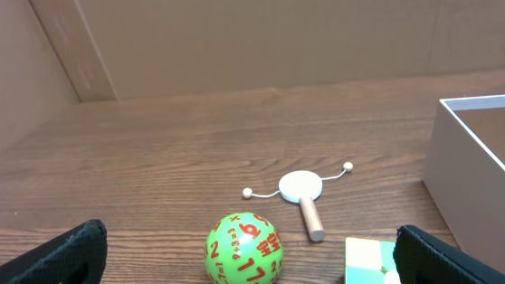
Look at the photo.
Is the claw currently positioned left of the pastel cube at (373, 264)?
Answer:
Yes.
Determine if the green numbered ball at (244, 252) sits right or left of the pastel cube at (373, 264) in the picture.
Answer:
left
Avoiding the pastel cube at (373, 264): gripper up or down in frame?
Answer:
up
